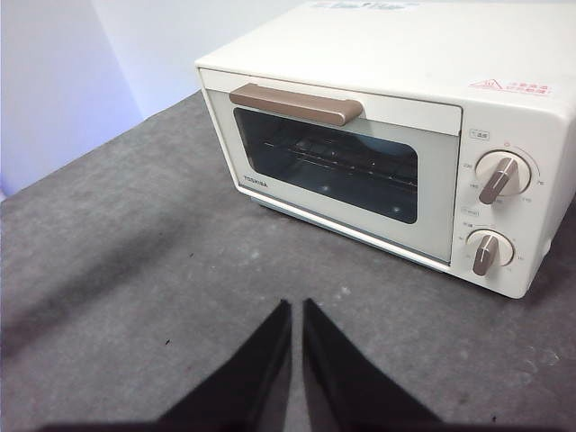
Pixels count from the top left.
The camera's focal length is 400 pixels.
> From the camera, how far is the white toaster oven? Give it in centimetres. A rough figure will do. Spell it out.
Thirty centimetres.
